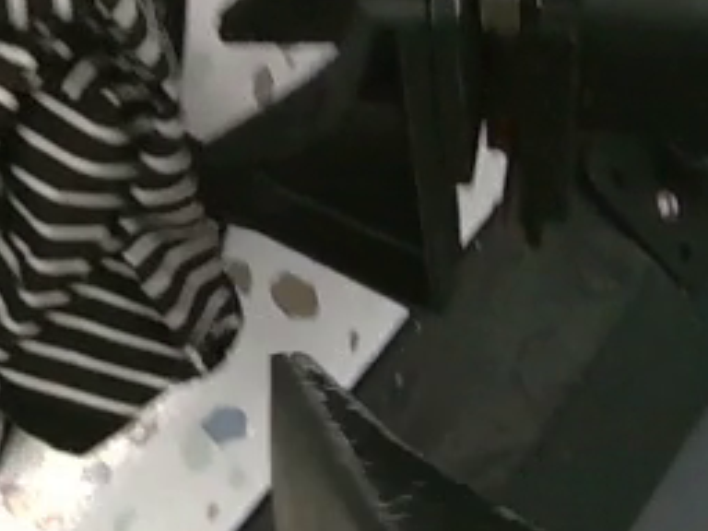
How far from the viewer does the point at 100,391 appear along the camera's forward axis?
0.940ft

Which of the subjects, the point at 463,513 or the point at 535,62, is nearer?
the point at 463,513

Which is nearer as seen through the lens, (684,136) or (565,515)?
(684,136)

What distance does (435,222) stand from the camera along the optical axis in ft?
0.784

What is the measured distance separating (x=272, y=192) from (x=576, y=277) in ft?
0.611

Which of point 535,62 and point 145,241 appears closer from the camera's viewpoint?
point 535,62

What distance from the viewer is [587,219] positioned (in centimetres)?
43.0

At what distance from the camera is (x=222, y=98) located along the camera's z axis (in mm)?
357

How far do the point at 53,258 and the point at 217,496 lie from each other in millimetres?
121

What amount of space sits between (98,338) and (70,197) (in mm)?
48

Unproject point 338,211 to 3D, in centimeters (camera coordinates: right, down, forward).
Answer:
(-0.4, -1.3, 26.6)

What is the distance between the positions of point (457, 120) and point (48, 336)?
12.6 centimetres

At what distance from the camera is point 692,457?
433 millimetres

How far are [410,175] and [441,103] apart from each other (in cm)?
4.3

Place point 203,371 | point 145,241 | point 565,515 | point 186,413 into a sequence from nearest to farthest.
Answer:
1. point 145,241
2. point 203,371
3. point 186,413
4. point 565,515

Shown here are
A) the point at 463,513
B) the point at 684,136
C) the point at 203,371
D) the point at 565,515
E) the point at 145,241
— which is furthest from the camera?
the point at 565,515

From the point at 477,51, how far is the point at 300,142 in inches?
2.29

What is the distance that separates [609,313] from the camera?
427mm

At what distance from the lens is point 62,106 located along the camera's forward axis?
0.237 meters

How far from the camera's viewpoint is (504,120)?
0.746ft

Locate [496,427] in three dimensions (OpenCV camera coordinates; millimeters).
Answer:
(48, 56, 397)

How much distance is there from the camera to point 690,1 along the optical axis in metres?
0.211

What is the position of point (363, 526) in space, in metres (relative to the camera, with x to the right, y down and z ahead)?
(0.000, 0.021, 0.089)
